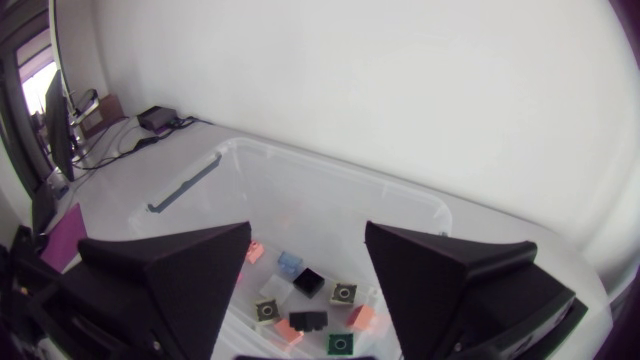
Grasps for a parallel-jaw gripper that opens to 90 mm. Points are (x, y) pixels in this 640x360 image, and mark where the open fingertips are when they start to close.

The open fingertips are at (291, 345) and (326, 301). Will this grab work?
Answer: Yes

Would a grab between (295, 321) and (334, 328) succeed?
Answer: No

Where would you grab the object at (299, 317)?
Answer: [[308, 308], [309, 342]]

